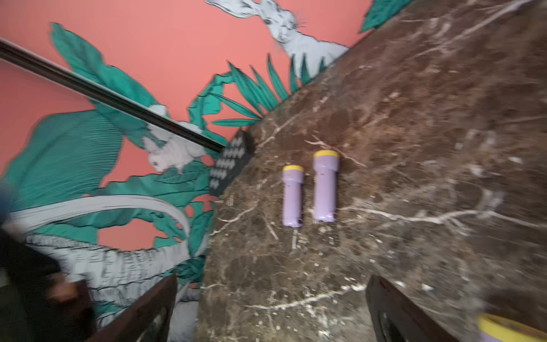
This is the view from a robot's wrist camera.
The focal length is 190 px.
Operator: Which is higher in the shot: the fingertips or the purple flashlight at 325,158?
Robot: The purple flashlight at 325,158.
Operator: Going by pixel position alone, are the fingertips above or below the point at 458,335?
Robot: Above.
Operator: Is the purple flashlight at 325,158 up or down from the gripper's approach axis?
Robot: Down.
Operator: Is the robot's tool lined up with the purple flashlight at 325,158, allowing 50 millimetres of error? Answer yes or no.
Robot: No.
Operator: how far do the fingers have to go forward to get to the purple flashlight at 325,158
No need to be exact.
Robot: About 27 centimetres.
